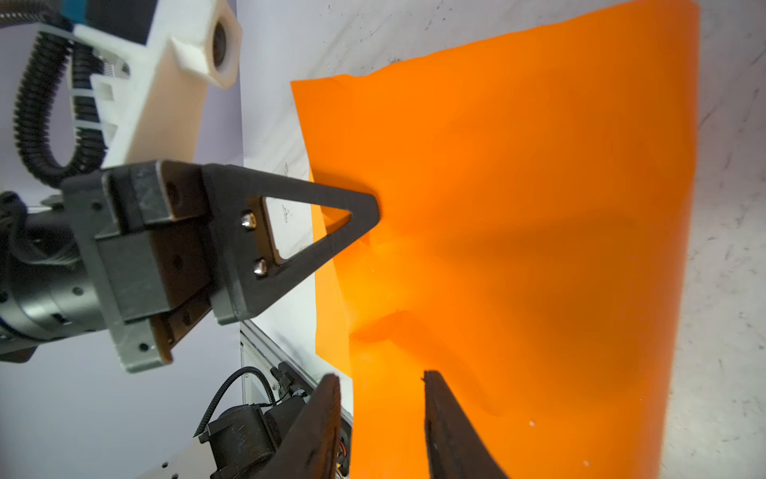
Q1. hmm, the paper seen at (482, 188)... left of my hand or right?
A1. right

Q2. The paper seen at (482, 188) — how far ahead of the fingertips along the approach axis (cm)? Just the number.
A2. 7.9

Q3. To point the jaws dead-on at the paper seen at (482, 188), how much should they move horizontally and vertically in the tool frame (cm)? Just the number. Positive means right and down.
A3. [5.9, -4.1]

